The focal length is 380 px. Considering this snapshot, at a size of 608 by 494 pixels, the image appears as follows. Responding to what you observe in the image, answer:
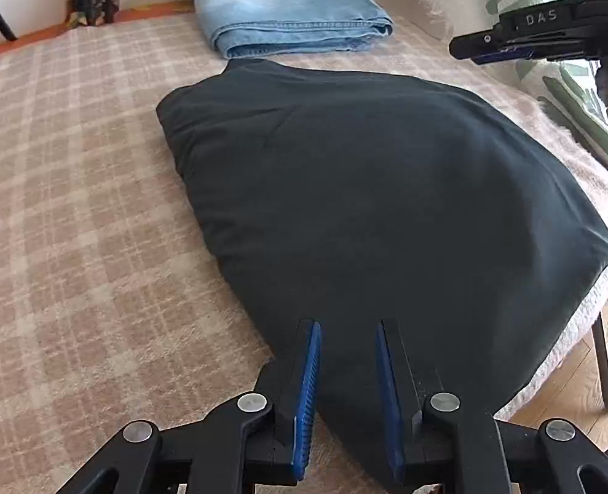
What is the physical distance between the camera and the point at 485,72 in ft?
1.661

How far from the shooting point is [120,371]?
0.162 meters

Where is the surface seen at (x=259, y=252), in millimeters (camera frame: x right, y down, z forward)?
(-23, 3, 192)

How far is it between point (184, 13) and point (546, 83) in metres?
0.543

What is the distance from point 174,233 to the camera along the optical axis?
0.712ft

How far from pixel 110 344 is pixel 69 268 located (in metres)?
0.055

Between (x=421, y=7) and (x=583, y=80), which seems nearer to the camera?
(x=583, y=80)

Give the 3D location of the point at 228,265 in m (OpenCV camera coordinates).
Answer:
(-0.039, 0.010, 0.194)

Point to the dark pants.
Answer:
(374, 205)

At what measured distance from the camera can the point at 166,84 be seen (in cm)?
31.6

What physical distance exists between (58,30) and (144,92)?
0.260 metres

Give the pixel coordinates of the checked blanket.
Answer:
[18, 224]

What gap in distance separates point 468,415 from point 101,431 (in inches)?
6.15

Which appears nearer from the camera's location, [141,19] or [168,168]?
[168,168]

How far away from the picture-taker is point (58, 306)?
0.569 feet

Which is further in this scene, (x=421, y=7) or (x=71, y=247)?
(x=421, y=7)

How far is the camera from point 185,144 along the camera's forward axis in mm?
232

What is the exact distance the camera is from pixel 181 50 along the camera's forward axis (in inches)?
14.29

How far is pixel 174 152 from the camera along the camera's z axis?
240mm
